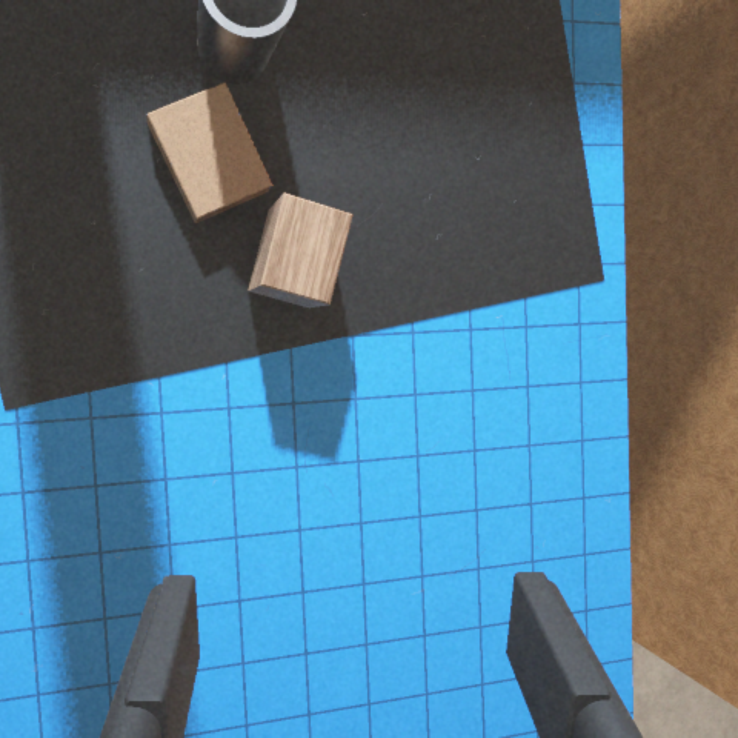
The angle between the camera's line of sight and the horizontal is 73 deg.
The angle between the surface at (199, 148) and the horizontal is 0 deg.
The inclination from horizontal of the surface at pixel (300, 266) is 0 deg.
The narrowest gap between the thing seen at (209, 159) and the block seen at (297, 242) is 1.1 cm.
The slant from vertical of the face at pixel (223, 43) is 2 deg.
